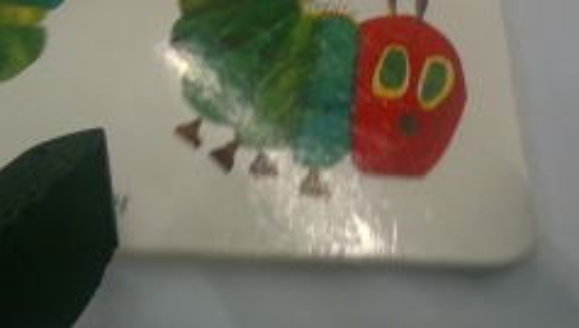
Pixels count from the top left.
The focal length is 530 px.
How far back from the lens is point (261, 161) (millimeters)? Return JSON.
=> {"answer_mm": 125}
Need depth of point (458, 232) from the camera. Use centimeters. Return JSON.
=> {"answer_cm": 11.8}
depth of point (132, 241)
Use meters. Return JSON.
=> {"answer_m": 0.119}
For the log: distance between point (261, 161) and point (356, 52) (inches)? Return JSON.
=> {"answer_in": 1.5}
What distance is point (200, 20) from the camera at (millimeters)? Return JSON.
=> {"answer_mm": 140}
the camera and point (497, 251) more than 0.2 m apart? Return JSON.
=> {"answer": false}
